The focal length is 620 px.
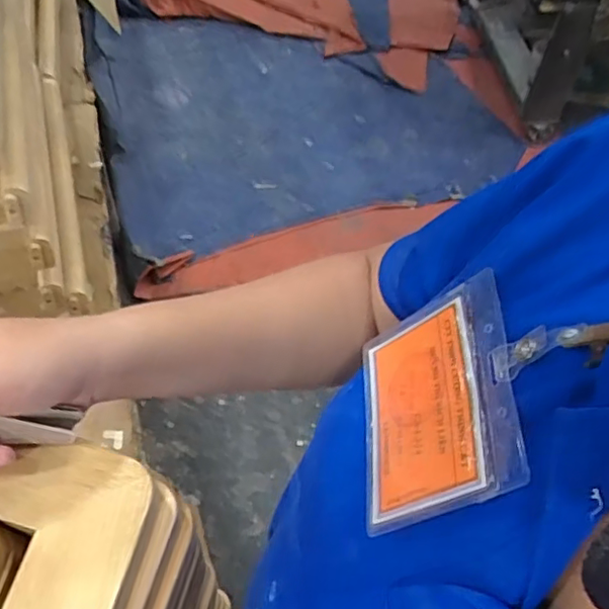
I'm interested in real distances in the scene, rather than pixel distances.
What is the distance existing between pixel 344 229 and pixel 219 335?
164.8cm

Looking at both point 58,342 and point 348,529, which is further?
point 58,342

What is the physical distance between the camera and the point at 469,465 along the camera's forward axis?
0.244 metres

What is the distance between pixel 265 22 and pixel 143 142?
0.822 metres

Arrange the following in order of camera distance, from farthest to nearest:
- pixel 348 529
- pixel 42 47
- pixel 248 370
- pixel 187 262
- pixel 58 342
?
pixel 187 262
pixel 42 47
pixel 248 370
pixel 58 342
pixel 348 529

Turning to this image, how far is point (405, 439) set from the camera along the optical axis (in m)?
0.278

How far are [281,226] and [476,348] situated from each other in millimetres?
1672

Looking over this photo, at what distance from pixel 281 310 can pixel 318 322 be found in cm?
2.8

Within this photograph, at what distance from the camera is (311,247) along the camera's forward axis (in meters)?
1.982

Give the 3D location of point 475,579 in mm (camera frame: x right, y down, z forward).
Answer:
(63, 101, 229)

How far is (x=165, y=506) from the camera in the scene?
0.367 metres

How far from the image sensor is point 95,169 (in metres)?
1.161

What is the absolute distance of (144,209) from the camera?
1.761m

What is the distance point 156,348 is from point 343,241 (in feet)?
5.583

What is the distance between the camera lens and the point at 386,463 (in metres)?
0.281

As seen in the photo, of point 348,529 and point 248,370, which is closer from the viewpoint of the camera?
point 348,529

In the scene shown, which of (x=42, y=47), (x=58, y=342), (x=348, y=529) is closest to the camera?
(x=348, y=529)

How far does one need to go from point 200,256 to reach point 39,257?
108.8 centimetres

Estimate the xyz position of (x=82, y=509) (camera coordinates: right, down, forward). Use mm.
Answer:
(-120, 111, 336)

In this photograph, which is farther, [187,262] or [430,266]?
[187,262]

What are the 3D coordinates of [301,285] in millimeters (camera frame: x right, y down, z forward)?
(-2, -13, 437)

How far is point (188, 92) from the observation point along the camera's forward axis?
2074 millimetres

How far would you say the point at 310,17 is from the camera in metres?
2.224
